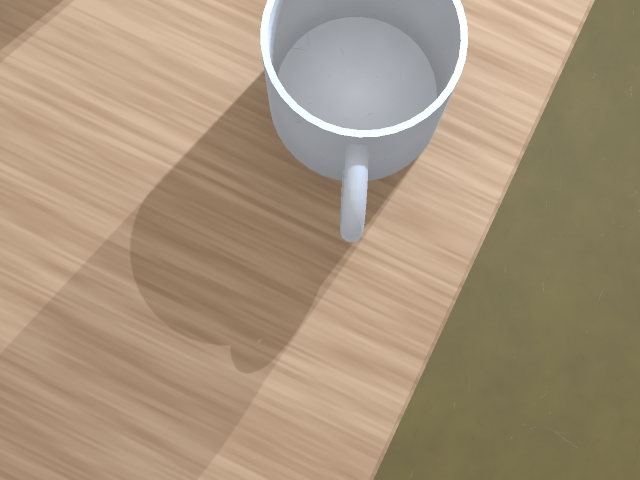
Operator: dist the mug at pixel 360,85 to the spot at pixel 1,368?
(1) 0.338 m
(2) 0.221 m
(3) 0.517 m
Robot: (2)
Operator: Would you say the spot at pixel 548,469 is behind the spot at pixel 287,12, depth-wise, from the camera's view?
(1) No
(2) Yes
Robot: (2)
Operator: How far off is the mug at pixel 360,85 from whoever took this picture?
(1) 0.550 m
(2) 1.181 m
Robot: (1)
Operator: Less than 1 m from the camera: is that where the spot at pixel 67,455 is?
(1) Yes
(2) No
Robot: (1)
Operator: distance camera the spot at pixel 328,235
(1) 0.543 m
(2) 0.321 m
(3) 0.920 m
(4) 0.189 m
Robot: (1)
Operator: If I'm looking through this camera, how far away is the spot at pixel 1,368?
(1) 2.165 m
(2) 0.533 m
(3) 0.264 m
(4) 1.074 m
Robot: (2)
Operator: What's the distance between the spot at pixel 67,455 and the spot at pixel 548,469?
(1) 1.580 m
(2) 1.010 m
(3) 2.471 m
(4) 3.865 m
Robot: (2)
